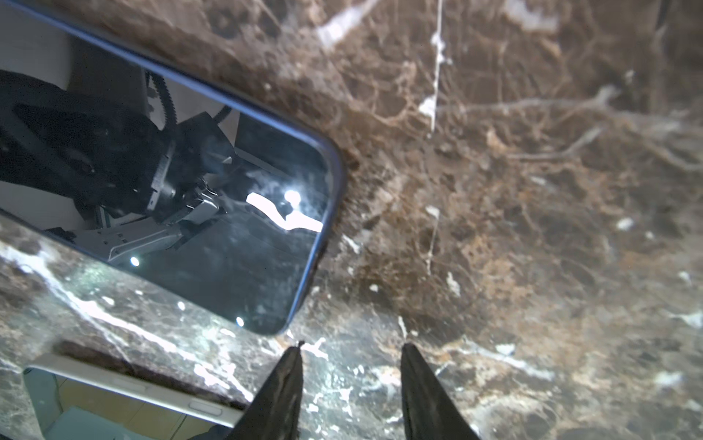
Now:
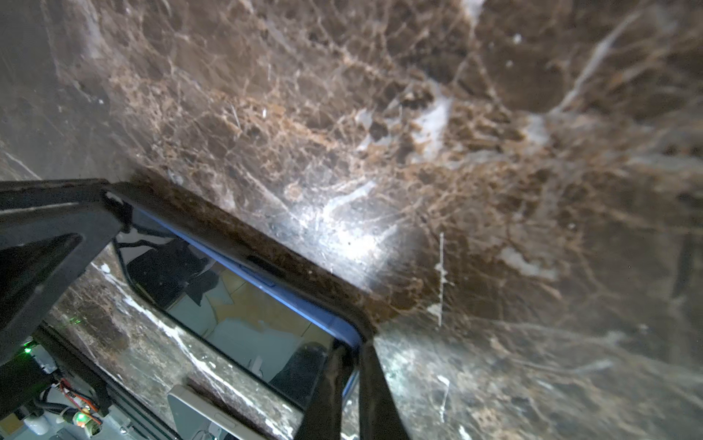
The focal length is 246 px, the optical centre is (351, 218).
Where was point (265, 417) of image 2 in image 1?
[194, 362]
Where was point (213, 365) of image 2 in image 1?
[110, 301]
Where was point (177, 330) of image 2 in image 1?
[43, 255]
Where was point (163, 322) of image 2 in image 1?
[17, 247]
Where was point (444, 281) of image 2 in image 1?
[441, 59]
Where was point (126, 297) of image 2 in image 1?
out of view
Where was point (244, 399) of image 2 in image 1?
[161, 344]
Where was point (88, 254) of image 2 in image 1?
out of view
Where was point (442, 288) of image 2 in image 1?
[437, 71]
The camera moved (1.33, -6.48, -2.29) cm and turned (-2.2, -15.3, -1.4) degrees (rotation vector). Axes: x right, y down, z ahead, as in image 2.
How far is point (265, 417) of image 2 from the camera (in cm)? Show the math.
In image 1: (194, 362)
Lens distortion: small, but non-square pixels can throw off triangulation
Depth: about 16.7 cm
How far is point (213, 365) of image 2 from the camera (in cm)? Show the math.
In image 1: (110, 301)
Lens distortion: small, but non-square pixels can throw off triangulation
Depth: about 16.9 cm
